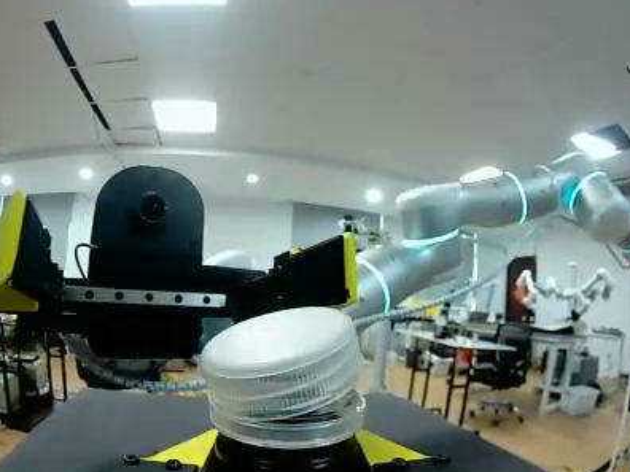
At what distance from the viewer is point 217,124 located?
2709 mm

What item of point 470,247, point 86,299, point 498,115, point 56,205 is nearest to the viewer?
point 86,299

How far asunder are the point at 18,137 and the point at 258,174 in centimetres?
258.8

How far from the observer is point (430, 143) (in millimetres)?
2942

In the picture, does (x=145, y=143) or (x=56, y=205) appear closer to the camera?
(x=145, y=143)

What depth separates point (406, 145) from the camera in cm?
303.0

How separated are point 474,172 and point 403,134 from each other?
44.19 inches

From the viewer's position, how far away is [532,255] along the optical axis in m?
5.149

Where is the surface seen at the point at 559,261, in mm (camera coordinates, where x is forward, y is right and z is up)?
(4621, 4143, -189)

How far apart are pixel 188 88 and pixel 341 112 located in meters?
1.163

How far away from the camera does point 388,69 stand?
1989 mm

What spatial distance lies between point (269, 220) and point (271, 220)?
0.020 m

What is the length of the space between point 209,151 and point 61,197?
7.644 ft

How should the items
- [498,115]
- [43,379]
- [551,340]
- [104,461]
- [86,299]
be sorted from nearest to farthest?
[86,299] → [104,461] → [43,379] → [498,115] → [551,340]

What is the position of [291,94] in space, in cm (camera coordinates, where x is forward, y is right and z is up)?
(233.8, -14.4, 105.4)

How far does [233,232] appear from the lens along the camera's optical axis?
4.082 meters

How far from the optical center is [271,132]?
288.9cm

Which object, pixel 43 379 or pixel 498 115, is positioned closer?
pixel 43 379

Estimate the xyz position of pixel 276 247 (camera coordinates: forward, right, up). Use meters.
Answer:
(4.208, -0.484, -0.138)

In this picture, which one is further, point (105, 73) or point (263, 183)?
point (263, 183)

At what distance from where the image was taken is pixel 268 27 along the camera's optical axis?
163.1cm

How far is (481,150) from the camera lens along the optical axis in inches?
114.32

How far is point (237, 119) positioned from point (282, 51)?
94.9 centimetres
